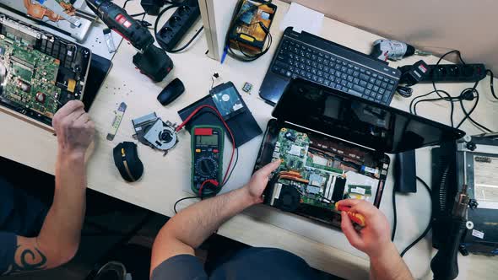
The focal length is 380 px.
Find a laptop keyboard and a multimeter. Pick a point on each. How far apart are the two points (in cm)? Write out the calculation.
Laptop keyboard: pixel (332, 72), depth ≈ 107.7 cm
Multimeter: pixel (207, 159), depth ≈ 101.7 cm
Difference across the image ≈ 42.1 cm
Depth difference = 107.7 − 101.7 = 6.0 cm
Straight-line distance = √(difference across the image² + depth difference²) = √(42.1² + 6.0²) = 42.5 cm
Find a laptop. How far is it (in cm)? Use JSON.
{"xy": [336, 148], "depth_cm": 104.1}
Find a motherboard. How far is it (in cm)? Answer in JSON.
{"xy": [321, 172], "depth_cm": 101.5}
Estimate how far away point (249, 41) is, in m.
1.054
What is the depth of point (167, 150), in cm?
103.7
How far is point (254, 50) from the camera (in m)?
1.086
